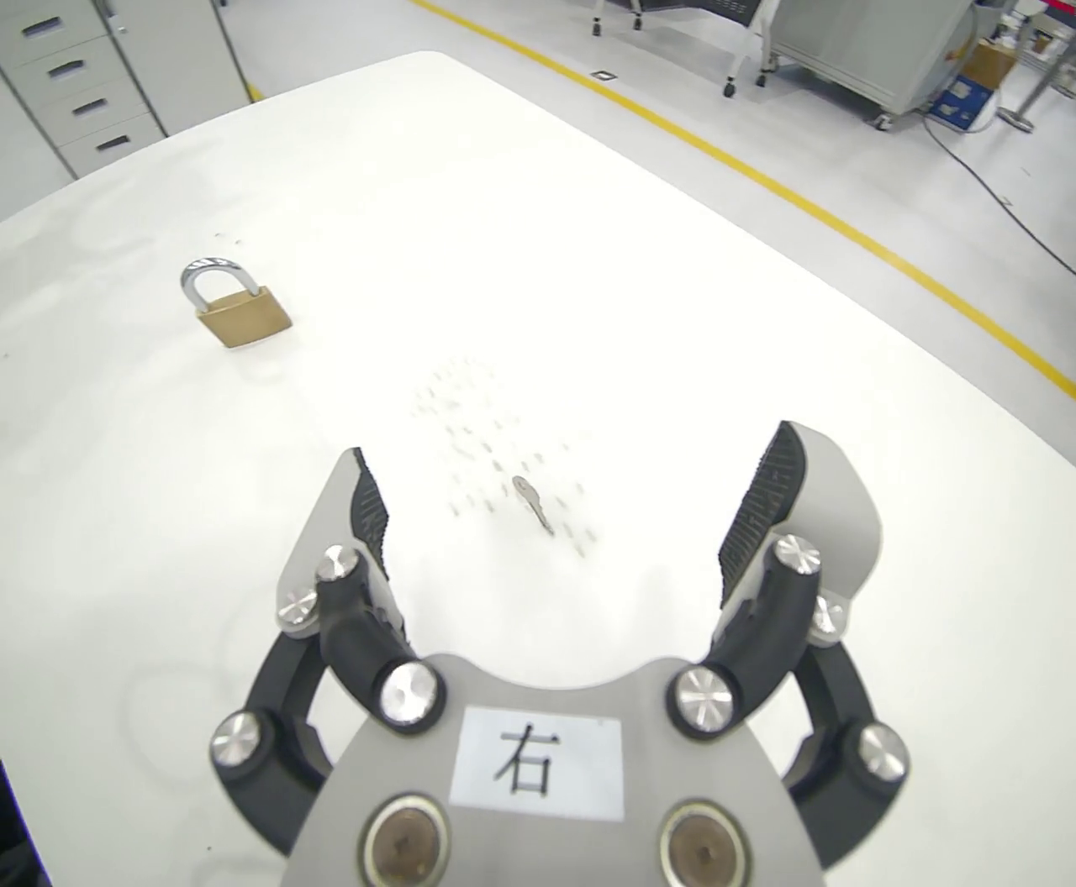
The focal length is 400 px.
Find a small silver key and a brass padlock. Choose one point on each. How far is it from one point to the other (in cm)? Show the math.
Small silver key: pixel (521, 485), depth ≈ 22.3 cm
Brass padlock: pixel (240, 318), depth ≈ 25.3 cm
Offset in the image plane ≈ 21.7 cm
Depth offset = 25.3 - 22.3 = 3.0 cm
Distance = √(offset in the image plane² + depth offset²) = √(21.7² + 3.0²) = 21.9 cm
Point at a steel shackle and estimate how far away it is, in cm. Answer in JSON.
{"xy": [199, 266], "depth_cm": 21.6}
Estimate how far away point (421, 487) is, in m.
0.222
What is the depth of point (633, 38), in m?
2.500
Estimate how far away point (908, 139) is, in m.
2.051
